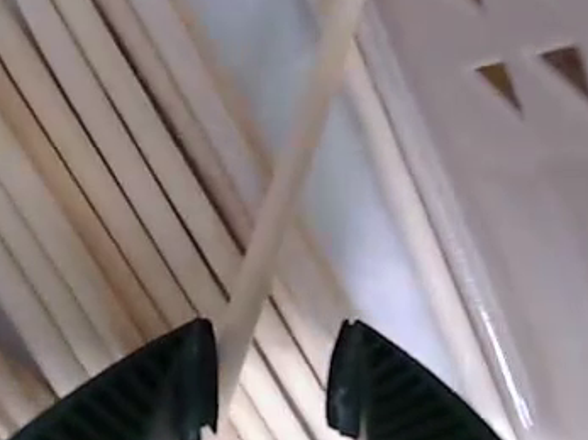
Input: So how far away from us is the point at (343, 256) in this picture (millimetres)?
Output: Estimated at 142 mm.
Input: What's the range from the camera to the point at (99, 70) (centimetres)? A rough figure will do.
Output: 13 cm.
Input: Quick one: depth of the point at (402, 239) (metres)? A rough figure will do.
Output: Approximately 0.15 m.
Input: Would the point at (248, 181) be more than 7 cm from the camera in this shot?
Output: Yes
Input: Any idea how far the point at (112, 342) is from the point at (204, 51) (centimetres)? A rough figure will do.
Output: About 5 cm, straight-line.
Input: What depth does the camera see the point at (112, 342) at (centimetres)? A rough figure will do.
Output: It's 13 cm away.
